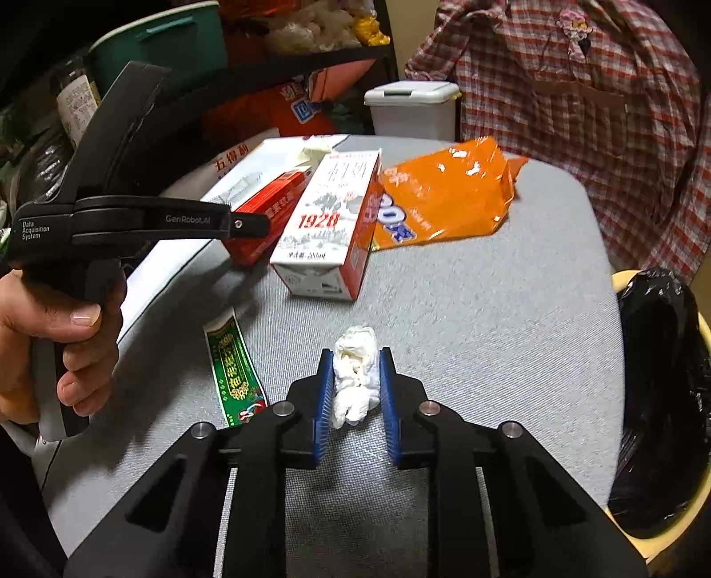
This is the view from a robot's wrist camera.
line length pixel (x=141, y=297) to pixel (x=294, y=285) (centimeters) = 19.3
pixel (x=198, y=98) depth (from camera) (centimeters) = 25.5
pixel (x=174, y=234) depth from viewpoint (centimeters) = 10.4
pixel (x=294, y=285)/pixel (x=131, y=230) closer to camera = pixel (x=131, y=230)
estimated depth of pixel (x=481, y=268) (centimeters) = 17.4
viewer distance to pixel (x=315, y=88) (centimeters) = 46.9
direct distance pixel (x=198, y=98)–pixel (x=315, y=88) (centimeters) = 30.7
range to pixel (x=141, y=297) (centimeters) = 22.1
